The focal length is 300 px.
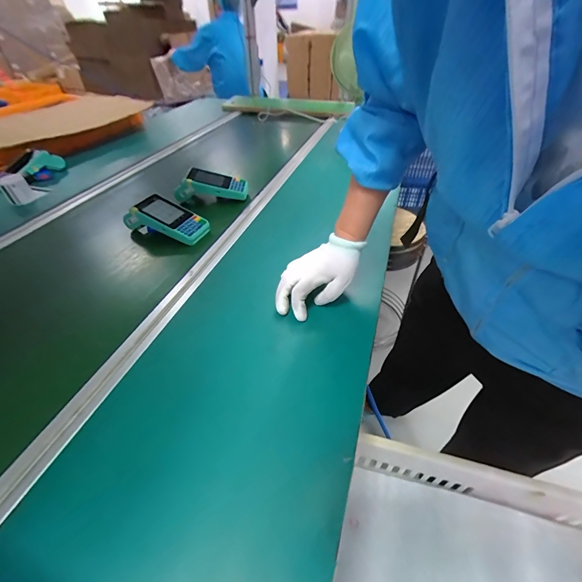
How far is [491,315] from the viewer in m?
0.37

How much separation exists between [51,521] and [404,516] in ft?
1.61

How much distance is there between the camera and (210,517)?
317 mm

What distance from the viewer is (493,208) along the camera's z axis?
211 mm

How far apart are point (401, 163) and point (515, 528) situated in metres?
0.58

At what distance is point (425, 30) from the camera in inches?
9.14

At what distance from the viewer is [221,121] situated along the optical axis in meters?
1.36

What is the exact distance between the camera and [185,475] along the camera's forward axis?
342 millimetres

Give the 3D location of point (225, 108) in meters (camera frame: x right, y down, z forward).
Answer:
(-0.351, -0.972, 1.621)

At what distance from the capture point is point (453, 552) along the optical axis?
18.24 inches

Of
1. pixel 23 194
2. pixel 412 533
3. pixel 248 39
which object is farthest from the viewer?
pixel 248 39

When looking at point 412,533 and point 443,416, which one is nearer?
point 412,533

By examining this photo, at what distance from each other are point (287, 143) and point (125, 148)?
96.6 cm

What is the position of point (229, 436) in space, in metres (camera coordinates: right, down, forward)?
(-0.075, 0.178, 0.371)

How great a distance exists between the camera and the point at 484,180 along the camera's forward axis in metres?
0.21

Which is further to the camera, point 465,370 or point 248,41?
point 248,41

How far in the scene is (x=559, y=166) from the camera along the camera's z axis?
18.1 centimetres

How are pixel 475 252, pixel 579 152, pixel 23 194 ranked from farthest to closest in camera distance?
pixel 23 194 → pixel 475 252 → pixel 579 152

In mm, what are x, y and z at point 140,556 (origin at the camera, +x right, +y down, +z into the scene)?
(-144, 253, 291)

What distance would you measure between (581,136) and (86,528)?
49.5 centimetres

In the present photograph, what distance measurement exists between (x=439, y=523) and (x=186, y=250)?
0.65 metres

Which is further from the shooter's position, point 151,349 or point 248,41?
point 248,41

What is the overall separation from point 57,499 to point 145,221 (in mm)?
474
